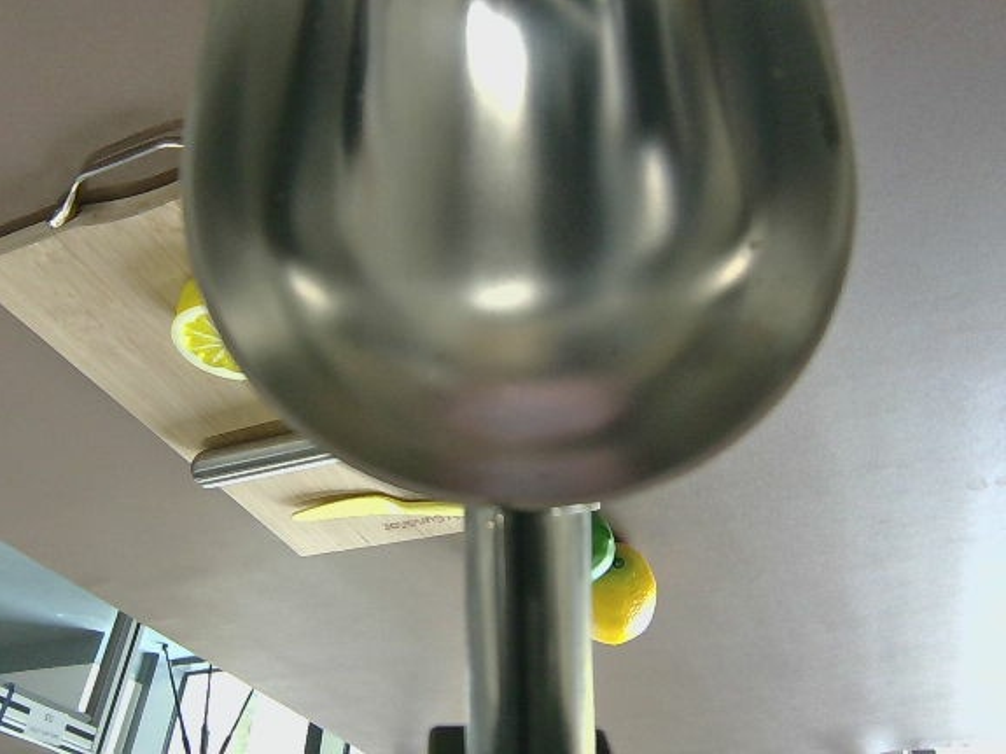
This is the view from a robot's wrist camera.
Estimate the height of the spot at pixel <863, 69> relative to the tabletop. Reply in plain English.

The spot at pixel <863, 69> is 0.0 cm above the tabletop.

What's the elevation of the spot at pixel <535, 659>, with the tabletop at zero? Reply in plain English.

Relative to the tabletop, the height of the spot at pixel <535, 659> is 25.9 cm.

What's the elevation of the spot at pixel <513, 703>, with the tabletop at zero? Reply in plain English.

Relative to the tabletop, the height of the spot at pixel <513, 703> is 26.3 cm.

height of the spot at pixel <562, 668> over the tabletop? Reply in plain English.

The spot at pixel <562, 668> is 25.9 cm above the tabletop.

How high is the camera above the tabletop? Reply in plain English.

The camera is 29.6 cm above the tabletop.

